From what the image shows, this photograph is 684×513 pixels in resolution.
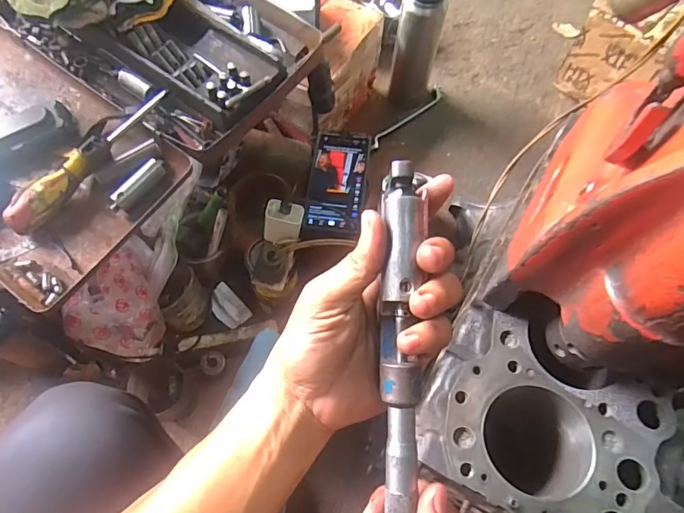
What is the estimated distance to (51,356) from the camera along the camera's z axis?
68.9 cm

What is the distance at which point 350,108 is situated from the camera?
3.013 feet

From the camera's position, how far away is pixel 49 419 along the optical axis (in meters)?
0.294

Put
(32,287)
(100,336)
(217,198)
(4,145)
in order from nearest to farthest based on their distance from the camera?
(32,287), (4,145), (100,336), (217,198)

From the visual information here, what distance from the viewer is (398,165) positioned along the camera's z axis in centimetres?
26.2

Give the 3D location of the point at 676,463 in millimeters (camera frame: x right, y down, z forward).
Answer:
(293, 183, 420)

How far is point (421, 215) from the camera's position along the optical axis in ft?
0.842

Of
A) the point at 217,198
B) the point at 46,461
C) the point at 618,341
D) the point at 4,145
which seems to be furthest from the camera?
the point at 217,198

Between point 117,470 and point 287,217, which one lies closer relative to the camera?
point 117,470

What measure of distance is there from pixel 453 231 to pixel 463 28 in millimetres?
529

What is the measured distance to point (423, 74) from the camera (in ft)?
3.065

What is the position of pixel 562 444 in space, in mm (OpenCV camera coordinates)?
(215, 186, 463)

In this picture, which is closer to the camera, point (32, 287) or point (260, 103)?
point (32, 287)

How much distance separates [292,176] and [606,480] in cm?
61.5

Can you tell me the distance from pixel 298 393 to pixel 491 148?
0.812m

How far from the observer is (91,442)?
0.291 metres

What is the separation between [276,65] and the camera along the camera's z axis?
49.7cm

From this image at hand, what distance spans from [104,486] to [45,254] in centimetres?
24.7

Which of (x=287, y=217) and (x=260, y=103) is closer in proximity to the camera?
(x=260, y=103)

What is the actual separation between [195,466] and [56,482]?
0.338 feet

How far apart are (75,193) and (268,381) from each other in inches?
12.58

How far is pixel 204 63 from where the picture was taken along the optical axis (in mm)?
493

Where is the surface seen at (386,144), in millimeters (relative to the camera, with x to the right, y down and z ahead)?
(84, -214, 921)
